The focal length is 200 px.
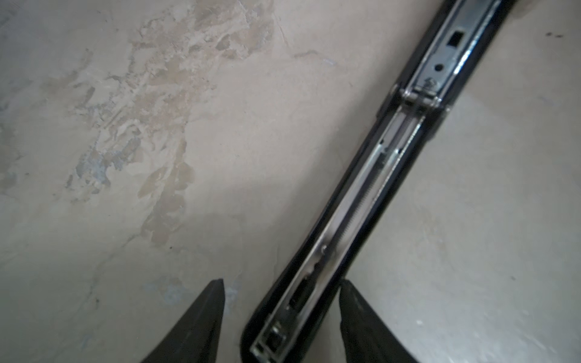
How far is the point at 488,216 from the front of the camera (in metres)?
0.10

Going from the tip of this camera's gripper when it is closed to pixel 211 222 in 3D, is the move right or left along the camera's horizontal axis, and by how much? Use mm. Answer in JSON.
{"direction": "left", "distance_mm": 44}

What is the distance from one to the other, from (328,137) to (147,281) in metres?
0.15

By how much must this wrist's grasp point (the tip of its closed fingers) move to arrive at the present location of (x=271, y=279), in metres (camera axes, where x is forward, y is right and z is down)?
(0.025, -0.004, 0.007)

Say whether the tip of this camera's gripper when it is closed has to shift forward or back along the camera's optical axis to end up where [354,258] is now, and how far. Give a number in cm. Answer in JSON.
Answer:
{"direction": "forward", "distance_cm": 1.8}

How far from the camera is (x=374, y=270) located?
10.9 cm

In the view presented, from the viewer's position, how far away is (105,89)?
189 mm

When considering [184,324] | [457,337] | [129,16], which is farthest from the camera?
[129,16]

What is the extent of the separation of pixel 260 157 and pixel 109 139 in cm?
13.9

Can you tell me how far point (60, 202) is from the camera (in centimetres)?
17.2

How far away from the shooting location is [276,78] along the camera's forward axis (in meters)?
0.15

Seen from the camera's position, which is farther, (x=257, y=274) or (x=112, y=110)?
(x=112, y=110)

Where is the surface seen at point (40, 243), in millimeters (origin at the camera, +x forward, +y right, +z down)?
(167, -196, 53)

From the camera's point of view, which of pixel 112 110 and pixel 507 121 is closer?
pixel 507 121

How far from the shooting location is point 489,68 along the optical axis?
0.12 meters

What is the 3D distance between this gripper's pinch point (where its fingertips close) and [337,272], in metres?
0.04

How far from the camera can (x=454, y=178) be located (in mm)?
110

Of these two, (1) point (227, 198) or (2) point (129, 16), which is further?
(2) point (129, 16)

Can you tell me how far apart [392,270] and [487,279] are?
0.137ft

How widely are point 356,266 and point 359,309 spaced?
1.65 inches

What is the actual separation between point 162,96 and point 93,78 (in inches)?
3.57

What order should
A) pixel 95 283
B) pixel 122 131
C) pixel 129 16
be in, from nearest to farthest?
pixel 95 283 < pixel 122 131 < pixel 129 16

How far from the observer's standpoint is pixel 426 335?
0.323ft

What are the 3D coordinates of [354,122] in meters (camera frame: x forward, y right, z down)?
(0.129, 0.048, -0.031)

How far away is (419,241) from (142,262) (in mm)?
174

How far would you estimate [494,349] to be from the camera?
9.2 centimetres

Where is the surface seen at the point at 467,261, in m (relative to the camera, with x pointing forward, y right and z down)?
(0.101, 0.094, 0.040)
